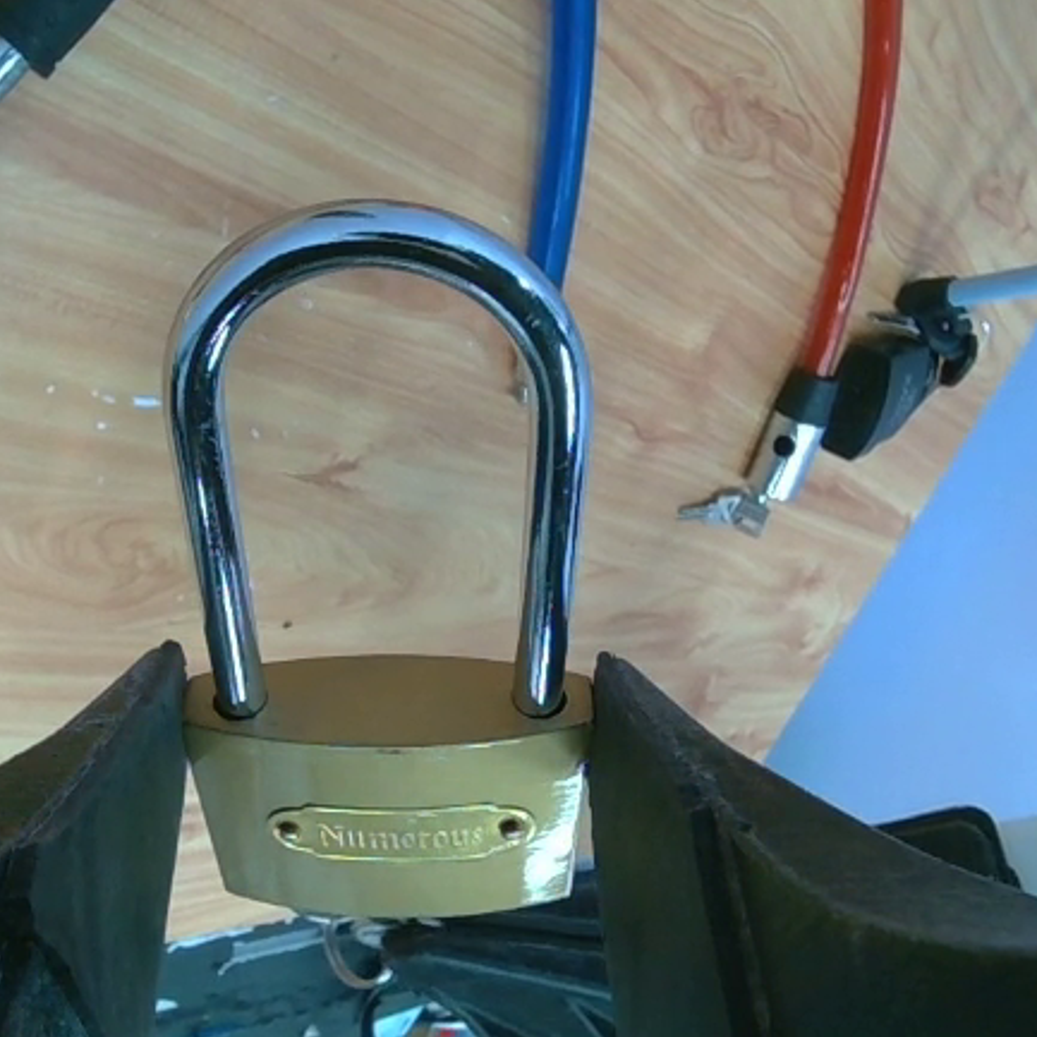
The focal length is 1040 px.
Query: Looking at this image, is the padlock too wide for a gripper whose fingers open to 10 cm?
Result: No
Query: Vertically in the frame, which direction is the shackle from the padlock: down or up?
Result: up
